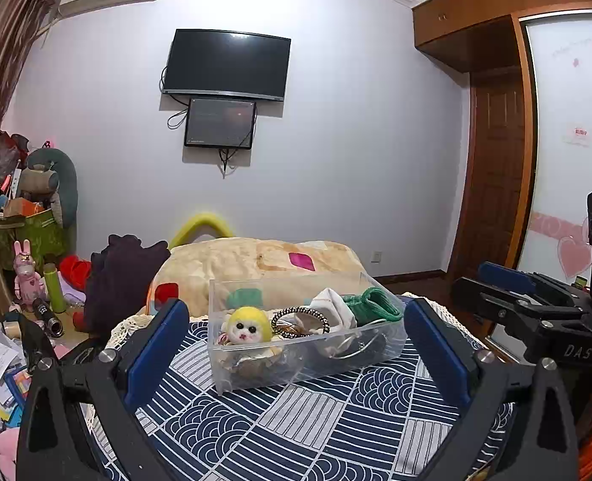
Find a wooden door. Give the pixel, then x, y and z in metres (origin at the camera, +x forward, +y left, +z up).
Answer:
(496, 181), at (1.664, -1.675, 0.470)

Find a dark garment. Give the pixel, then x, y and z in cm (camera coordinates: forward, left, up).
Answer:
(122, 278), at (62.1, 49.3, -11.5)

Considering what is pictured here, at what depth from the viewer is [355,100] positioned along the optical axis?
5.176 feet

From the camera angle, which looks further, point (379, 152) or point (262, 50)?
point (379, 152)

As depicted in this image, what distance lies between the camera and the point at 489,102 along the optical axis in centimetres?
157.5

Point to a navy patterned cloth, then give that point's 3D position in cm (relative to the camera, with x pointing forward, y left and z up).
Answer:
(297, 427), at (22.0, -0.1, -19.4)

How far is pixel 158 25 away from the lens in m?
1.042

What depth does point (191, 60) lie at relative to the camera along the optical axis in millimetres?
1154

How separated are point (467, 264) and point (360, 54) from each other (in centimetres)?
199.7

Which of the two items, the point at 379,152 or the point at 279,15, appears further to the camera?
the point at 379,152

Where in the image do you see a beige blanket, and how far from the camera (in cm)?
(255, 262), 80.5 cm

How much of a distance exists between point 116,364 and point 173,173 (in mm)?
1561

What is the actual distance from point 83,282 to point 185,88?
114.1 cm

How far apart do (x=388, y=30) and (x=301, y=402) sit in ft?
7.555

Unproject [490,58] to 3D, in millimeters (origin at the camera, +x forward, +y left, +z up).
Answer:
(1270, -1594, 1449)

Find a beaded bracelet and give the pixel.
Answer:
[300,321]

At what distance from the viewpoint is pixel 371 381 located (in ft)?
0.918

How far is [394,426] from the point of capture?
0.691 ft

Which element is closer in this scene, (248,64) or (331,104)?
(248,64)

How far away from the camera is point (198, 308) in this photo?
24.92 inches

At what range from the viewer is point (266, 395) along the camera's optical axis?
260mm

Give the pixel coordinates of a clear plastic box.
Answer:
[386, 344]

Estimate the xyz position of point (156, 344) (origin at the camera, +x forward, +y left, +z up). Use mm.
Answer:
(81, 51, -39)
